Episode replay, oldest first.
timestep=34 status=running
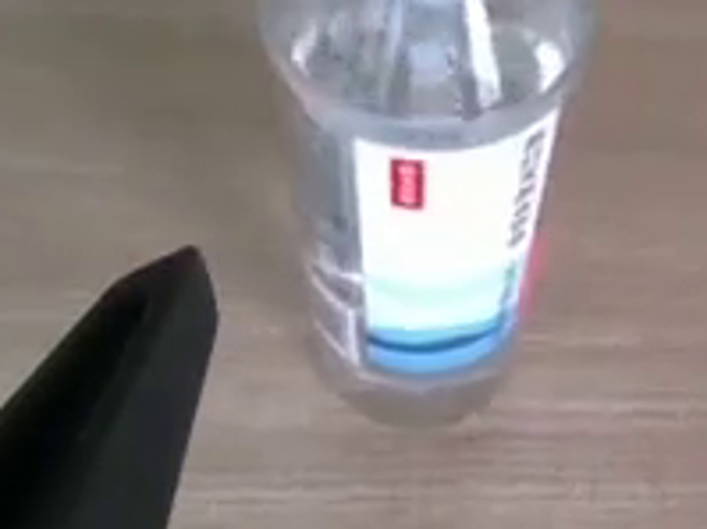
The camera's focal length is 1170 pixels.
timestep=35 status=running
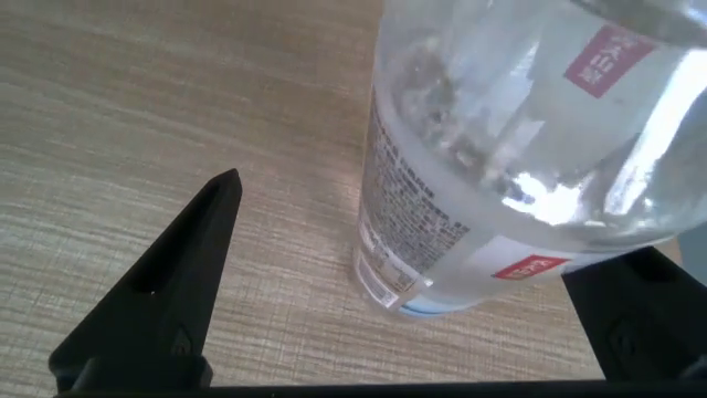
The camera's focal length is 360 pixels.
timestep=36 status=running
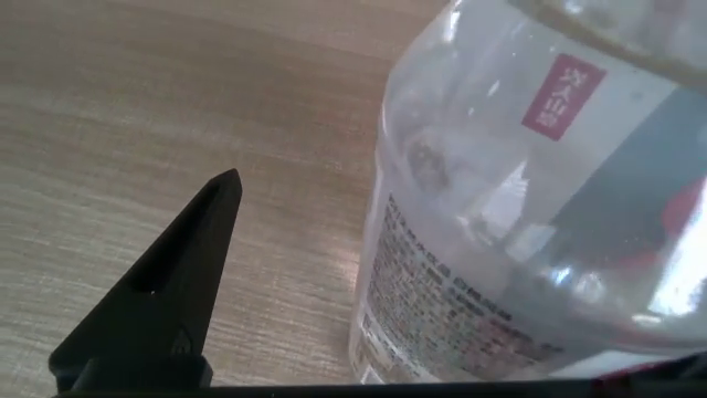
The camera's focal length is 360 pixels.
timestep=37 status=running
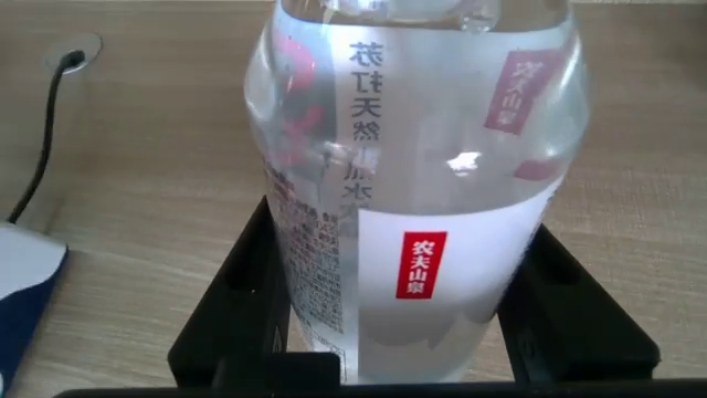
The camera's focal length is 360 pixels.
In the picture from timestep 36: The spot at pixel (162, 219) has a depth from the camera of 19.6 cm.
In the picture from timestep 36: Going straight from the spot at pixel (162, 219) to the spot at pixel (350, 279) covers 10.8 cm.
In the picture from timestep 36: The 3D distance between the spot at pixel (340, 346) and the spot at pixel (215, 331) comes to 6.4 cm.
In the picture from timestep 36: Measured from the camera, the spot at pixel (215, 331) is 17.8 cm away.
